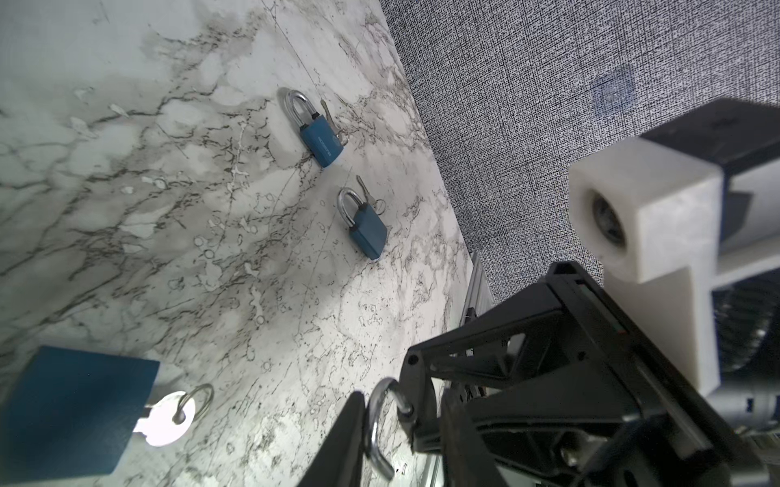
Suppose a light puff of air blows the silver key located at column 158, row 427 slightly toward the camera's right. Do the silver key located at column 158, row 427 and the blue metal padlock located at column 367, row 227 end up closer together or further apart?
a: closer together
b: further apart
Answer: a
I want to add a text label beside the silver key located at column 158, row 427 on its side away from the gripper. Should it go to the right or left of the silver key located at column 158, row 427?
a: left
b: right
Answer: a
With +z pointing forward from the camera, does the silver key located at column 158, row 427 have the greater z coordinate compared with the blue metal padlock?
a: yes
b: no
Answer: b
